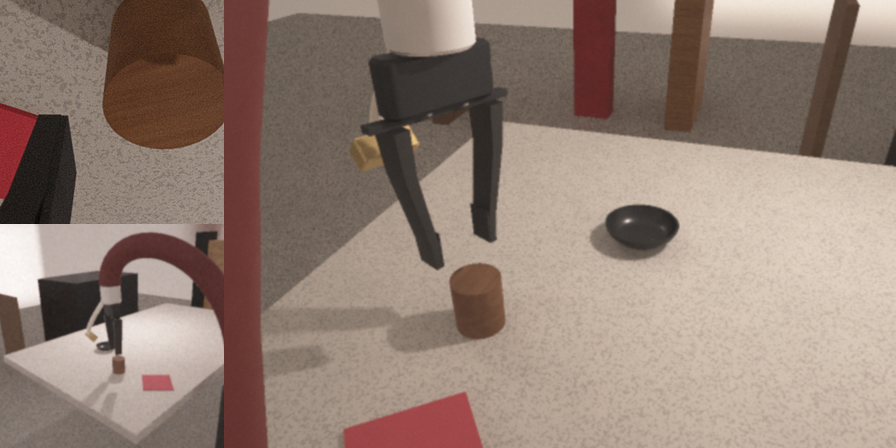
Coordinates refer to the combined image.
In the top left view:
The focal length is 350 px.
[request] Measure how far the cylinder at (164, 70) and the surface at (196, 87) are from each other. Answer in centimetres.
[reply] 1.3 centimeters
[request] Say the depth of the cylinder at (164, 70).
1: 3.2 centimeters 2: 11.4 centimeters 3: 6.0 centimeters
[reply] 2: 11.4 centimeters
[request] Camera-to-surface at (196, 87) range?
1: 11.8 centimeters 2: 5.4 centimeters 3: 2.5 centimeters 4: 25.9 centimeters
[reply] 1: 11.8 centimeters
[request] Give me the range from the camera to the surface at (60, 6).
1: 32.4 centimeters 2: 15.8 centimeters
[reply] 2: 15.8 centimeters
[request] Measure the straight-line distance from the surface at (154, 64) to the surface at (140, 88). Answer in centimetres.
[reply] 1.1 centimeters
